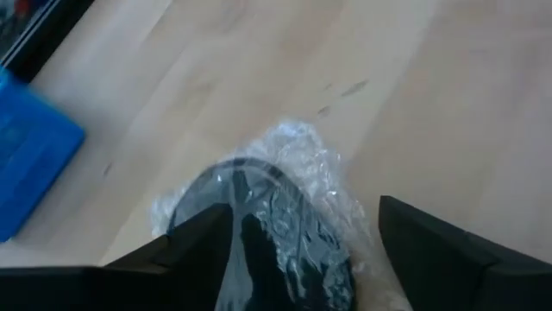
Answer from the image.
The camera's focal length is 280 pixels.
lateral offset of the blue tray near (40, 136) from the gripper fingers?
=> 16.0 centimetres to the left.
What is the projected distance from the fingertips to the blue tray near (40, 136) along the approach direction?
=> Around 7.1 centimetres.
